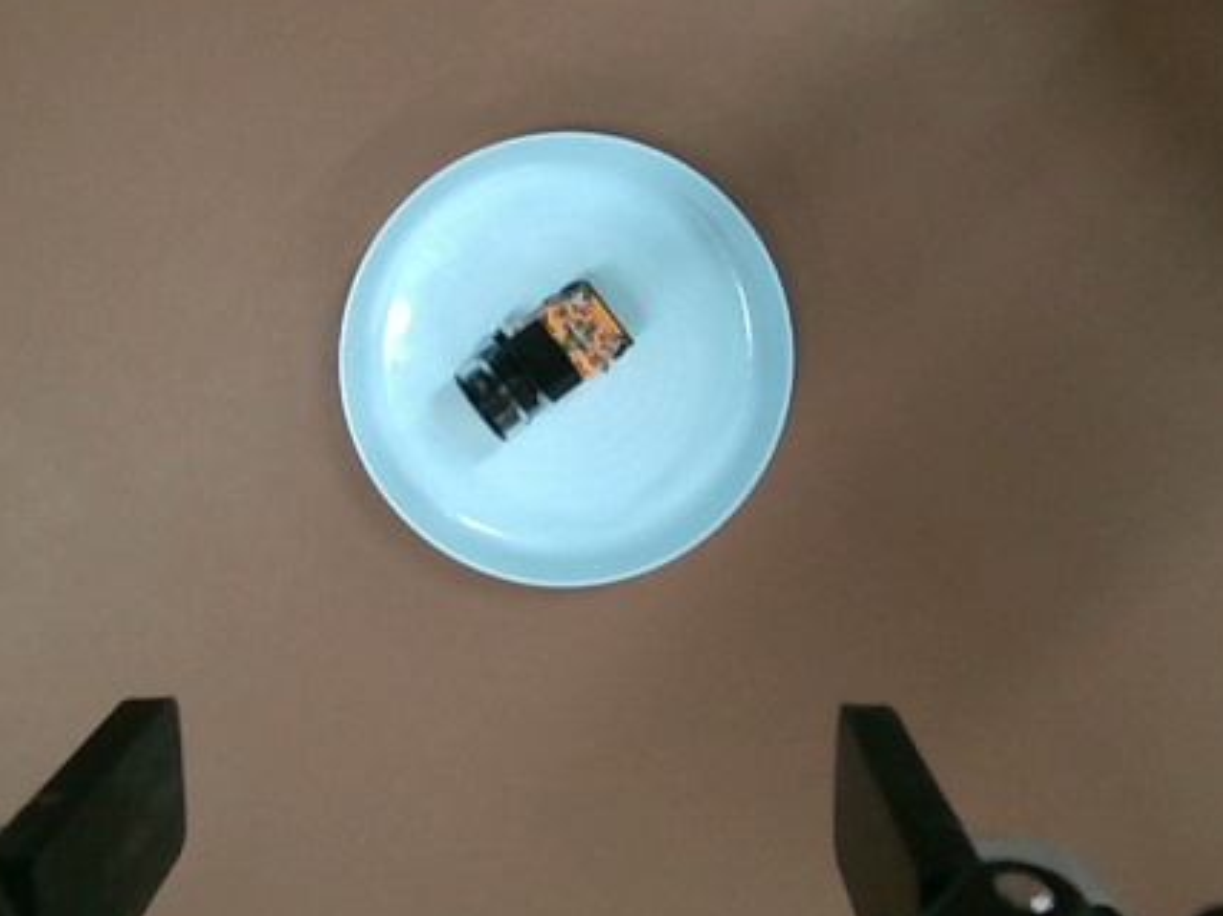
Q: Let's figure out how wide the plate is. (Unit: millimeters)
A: 187
